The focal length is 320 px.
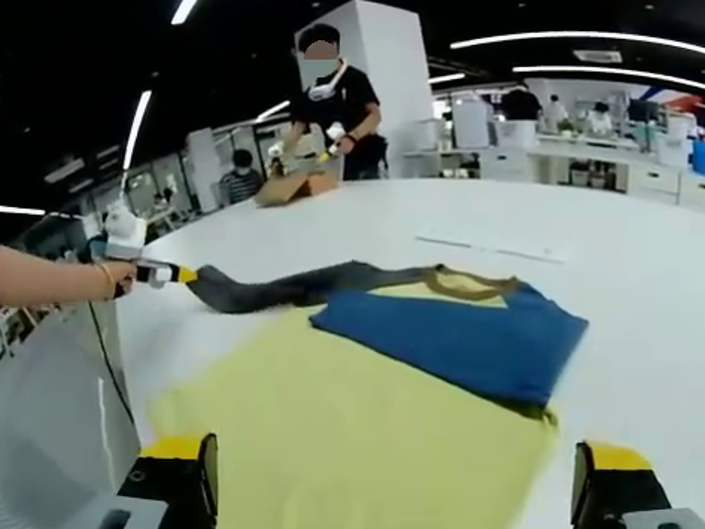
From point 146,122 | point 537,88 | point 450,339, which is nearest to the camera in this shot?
point 450,339

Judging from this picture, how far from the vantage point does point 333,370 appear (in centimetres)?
31.2

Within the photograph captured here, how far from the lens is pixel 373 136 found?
158.5 cm

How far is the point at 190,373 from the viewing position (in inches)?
13.99

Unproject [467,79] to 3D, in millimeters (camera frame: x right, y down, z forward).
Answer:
(2102, -3715, 5166)

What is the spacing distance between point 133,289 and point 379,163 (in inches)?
52.56

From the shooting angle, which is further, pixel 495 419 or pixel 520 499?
pixel 495 419

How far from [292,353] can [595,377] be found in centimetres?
32.2

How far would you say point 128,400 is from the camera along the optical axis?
32.2 cm

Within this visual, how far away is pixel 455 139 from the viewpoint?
7.858 ft

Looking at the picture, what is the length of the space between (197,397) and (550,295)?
45.0 cm

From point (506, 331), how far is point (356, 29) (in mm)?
3112

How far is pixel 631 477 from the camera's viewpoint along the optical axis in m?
0.046

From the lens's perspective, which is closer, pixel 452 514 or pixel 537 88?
pixel 452 514

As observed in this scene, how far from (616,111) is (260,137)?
6.774 meters

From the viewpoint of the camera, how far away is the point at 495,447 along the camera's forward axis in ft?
0.608

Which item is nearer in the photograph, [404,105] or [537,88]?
[404,105]

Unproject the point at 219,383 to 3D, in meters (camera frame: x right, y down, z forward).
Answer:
(-0.158, 0.133, 0.326)

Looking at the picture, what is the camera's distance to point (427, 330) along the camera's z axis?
334 millimetres

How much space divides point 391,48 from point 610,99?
470.5 centimetres

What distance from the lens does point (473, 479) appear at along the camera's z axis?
0.168 metres

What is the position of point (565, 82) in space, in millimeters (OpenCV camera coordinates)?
(4011, -3797, 4454)

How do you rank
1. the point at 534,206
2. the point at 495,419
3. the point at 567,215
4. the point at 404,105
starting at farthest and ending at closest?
the point at 404,105
the point at 534,206
the point at 567,215
the point at 495,419
